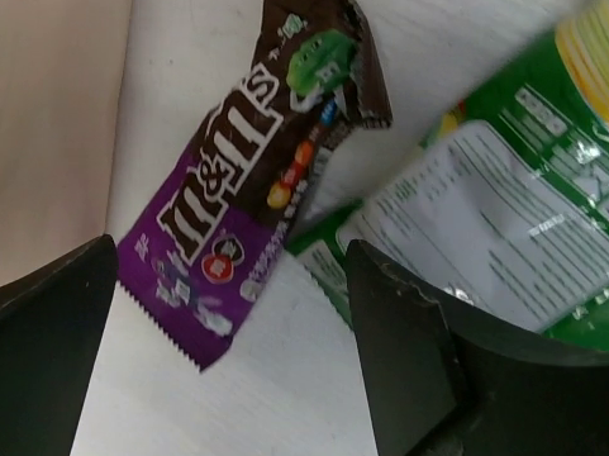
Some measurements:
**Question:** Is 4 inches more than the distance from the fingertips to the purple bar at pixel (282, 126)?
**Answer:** Yes.

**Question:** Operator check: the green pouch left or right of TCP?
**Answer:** Right.

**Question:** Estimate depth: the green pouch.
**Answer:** About 5.4 inches.

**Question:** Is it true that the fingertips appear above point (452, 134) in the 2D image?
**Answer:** No.

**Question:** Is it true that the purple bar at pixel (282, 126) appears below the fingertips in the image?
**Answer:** No.

